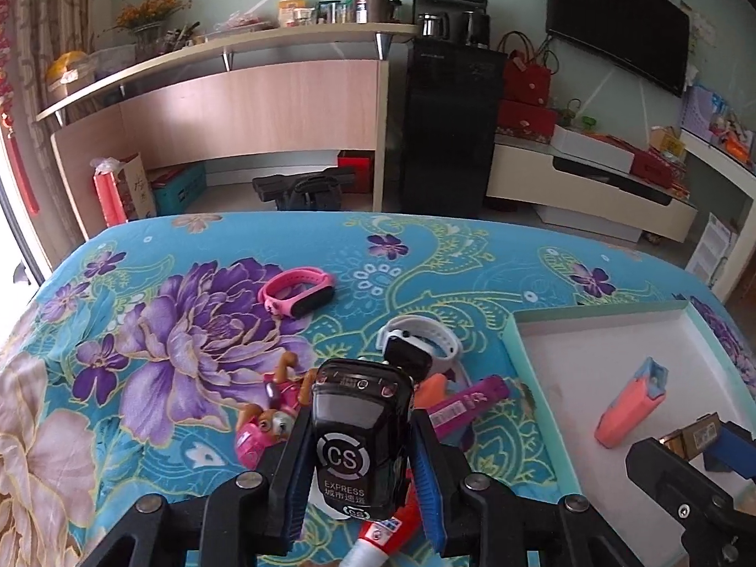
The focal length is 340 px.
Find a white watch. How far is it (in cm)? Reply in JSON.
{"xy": [430, 328], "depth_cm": 26.5}
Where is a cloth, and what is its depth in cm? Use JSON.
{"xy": [112, 393], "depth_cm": 22.2}
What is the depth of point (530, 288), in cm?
31.1
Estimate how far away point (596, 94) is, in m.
1.05
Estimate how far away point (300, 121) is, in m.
1.17
